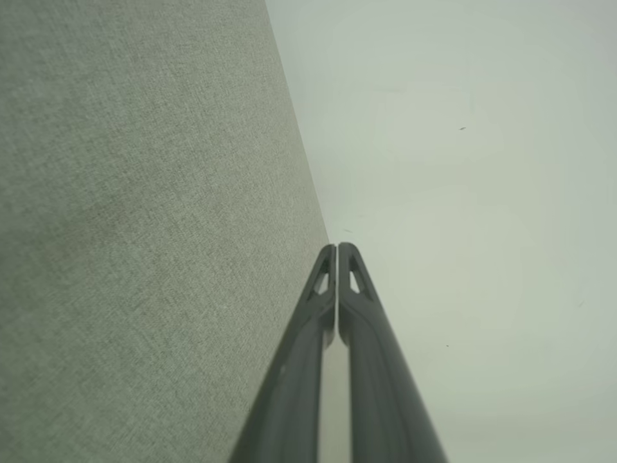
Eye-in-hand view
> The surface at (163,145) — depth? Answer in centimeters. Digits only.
19.3
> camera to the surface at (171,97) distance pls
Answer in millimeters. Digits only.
205
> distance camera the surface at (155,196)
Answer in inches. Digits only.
7.2
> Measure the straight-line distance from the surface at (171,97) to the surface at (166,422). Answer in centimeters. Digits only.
19.4
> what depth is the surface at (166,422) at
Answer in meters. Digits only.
0.170
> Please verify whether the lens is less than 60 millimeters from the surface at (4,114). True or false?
False.
